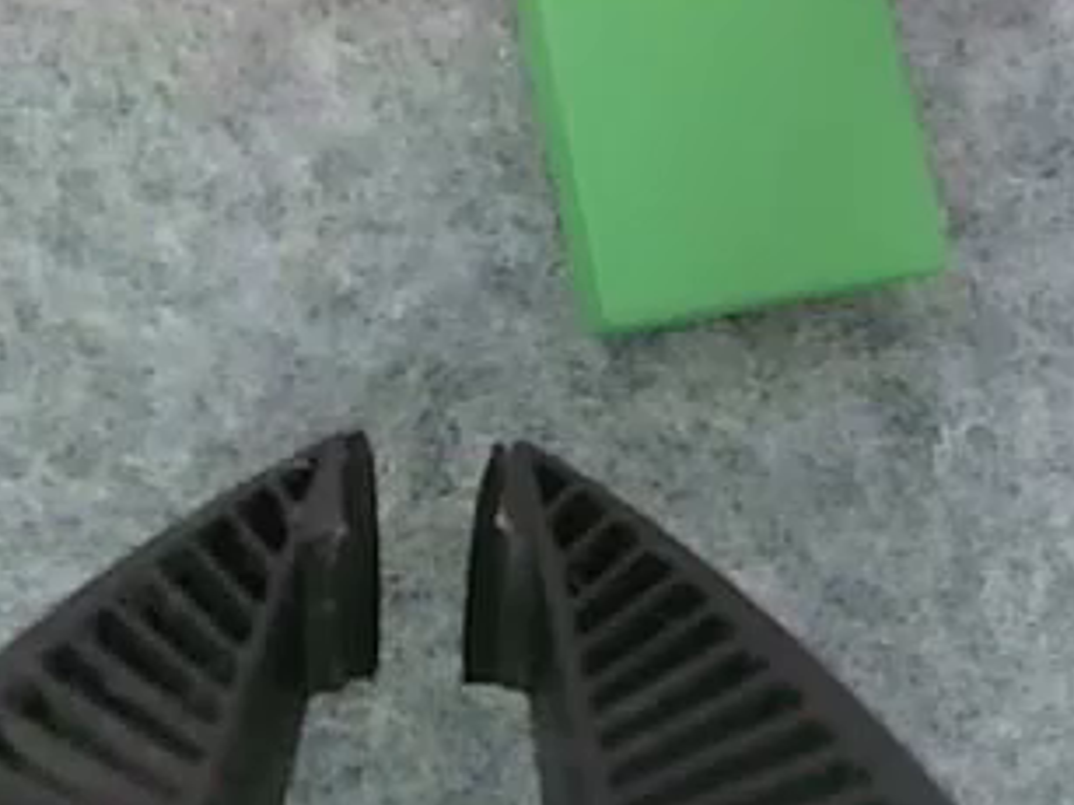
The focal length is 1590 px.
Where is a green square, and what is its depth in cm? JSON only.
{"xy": [732, 120], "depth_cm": 15.7}
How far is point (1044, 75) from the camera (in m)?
0.174
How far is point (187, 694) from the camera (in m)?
0.096
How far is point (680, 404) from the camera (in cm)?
16.0
